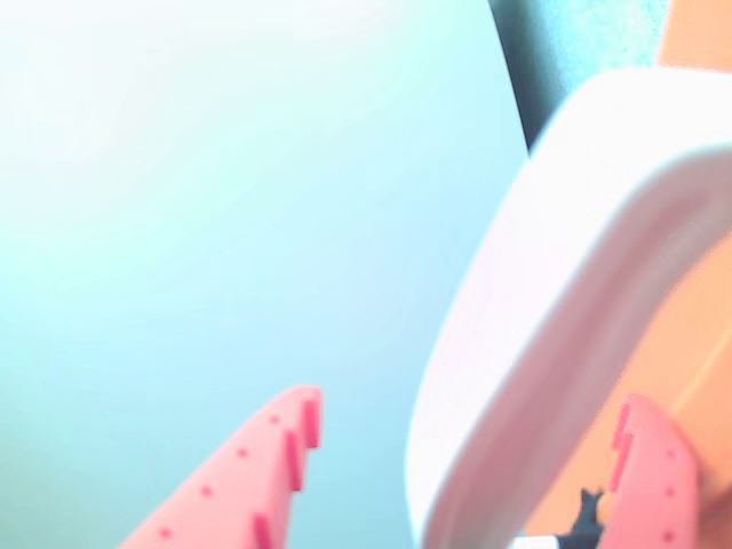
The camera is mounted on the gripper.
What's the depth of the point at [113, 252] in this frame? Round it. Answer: 48cm
